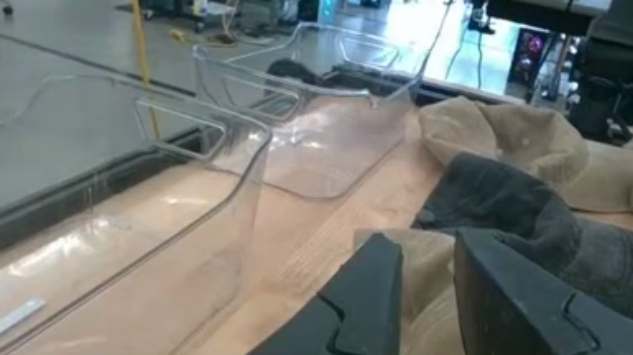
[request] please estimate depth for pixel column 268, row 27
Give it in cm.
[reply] 350.7 centimeters
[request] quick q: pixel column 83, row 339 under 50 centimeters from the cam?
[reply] yep
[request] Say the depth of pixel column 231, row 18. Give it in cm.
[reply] 338.2 centimeters
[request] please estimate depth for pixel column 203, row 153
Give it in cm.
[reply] 52.8 centimeters
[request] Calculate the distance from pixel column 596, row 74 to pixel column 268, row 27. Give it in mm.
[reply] 3066 millimeters
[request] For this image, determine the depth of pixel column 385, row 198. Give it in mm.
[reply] 492 millimeters
